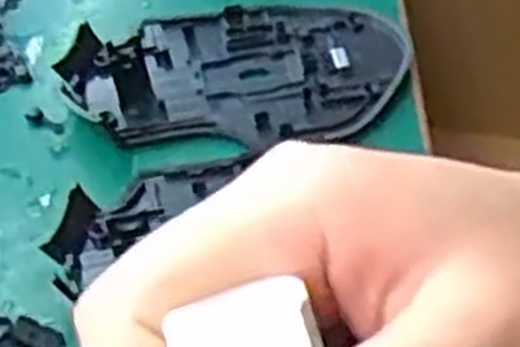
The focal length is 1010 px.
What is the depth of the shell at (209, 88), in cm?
34.8
